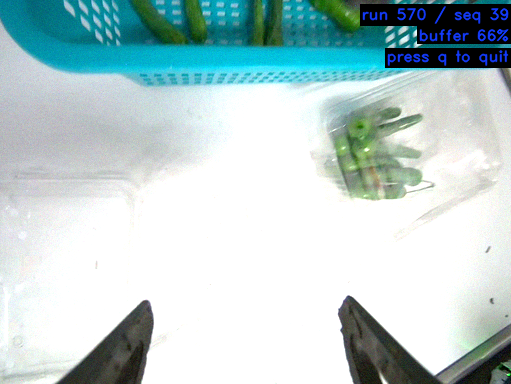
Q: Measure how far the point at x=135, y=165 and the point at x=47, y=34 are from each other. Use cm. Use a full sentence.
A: The point at x=135, y=165 and the point at x=47, y=34 sit about 11.3 centimeters from each other.
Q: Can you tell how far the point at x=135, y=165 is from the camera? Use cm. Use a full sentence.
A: The estimated depth of the point at x=135, y=165 from the camera is 20.1 centimeters.
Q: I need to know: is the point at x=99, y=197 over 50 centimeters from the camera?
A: Nope.
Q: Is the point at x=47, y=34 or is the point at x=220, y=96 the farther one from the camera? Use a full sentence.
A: Looking at the point at x=47, y=34 and the point at x=220, y=96, the one further back is the point at x=220, y=96.
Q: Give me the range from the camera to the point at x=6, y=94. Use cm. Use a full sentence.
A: Along the camera's viewing axis, the point at x=6, y=94 is 17.3 centimeters out.
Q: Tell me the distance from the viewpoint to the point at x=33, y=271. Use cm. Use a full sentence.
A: The distance between the lens and the point at x=33, y=271 is 18.0 centimeters.
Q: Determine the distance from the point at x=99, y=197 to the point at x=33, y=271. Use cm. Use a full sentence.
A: The actual distance between the point at x=99, y=197 and the point at x=33, y=271 is close to 8.2 centimeters.
